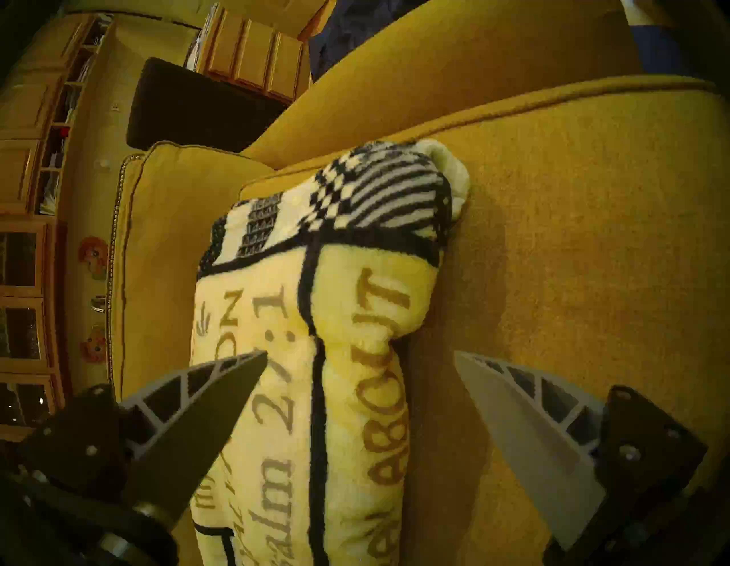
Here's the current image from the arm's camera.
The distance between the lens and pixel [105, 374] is 158.9 cm.
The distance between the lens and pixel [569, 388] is 6.8 cm.
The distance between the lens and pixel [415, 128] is 23.6 cm.
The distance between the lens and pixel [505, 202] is 15.8 cm.
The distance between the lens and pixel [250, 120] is 135.9 cm.
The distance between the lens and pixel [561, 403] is 6.8 cm.
